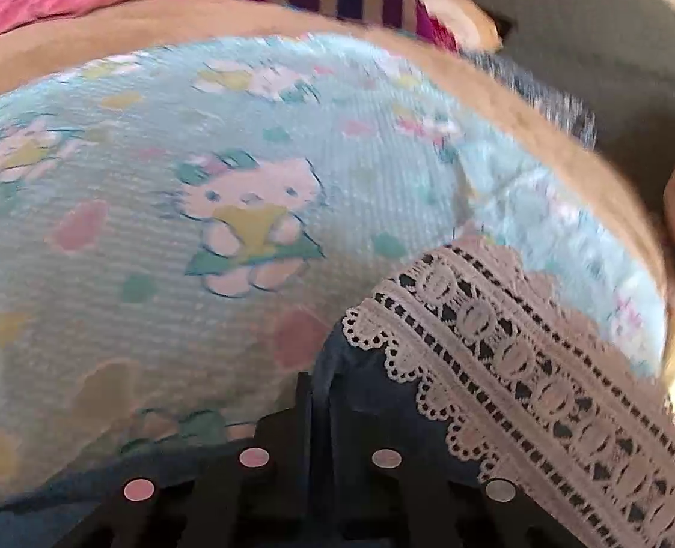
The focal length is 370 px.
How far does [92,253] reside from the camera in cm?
15.1

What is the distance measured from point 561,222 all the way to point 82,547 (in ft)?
1.376

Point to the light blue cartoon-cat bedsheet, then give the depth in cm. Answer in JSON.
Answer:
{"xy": [142, 212], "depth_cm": 17.5}

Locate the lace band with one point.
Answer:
[551, 380]

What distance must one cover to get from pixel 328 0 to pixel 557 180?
57.9 cm

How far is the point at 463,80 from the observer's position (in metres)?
0.584

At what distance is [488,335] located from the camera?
0.106 m

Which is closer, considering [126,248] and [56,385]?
[56,385]

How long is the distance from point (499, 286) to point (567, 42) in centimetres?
110.6

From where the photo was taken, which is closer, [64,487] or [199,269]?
[64,487]

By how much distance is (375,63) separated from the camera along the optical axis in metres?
0.454

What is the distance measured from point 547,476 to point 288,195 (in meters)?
0.194

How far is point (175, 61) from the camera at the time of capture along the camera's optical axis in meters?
0.295

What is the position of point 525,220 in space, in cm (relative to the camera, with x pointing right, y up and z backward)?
(17.3, 5.1, -30.6)

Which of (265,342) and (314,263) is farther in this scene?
(314,263)

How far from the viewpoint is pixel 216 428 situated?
0.123 m

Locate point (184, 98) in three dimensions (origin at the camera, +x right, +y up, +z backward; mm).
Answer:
(-121, 144, -256)

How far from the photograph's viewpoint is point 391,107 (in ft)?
1.177

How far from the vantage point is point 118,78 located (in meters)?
0.251
